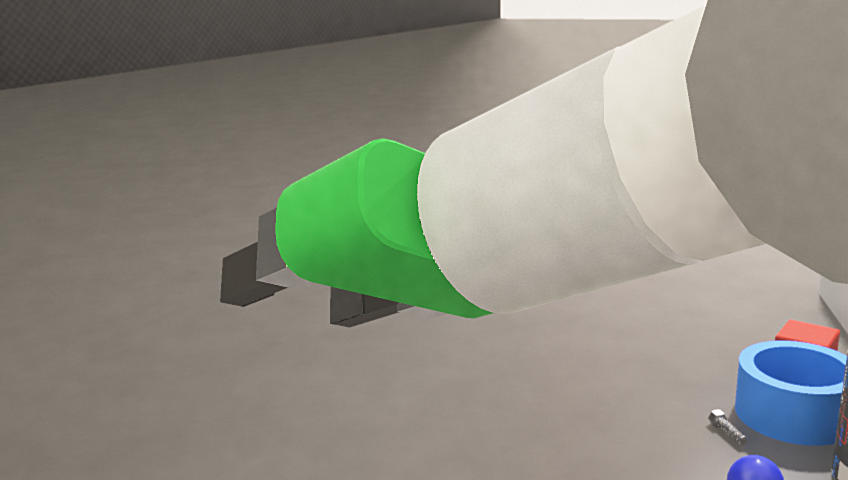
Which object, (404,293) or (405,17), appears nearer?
(404,293)

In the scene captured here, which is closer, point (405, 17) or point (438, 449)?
point (438, 449)

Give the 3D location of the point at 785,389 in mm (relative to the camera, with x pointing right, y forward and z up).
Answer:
(296, 682, -123)

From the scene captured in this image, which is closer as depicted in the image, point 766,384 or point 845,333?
point 766,384

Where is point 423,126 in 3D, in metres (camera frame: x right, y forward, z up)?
(-0.001, 2.092, 0.285)

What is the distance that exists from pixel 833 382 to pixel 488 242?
59.6 cm

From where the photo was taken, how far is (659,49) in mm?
227

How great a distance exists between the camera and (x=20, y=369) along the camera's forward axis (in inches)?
34.59

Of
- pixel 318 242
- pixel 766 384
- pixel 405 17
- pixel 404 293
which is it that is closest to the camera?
pixel 318 242

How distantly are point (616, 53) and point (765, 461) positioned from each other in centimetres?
45.8

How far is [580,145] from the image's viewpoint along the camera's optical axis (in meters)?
0.24

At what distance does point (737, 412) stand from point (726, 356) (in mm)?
117

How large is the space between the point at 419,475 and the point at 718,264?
1.961ft

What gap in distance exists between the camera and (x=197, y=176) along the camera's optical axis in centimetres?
167.5

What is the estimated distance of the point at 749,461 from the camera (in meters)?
0.60

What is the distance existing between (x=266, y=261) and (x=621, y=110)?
0.16m

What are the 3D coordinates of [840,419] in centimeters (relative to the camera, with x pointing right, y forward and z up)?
(31.3, 62.6, -13.5)

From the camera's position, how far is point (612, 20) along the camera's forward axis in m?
5.22

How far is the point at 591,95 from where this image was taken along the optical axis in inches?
9.39

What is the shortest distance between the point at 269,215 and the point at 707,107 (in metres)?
0.19

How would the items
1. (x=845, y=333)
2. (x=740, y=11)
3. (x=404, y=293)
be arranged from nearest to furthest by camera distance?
1. (x=740, y=11)
2. (x=404, y=293)
3. (x=845, y=333)

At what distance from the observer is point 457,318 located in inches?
37.82

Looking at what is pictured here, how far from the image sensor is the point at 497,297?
0.28 meters
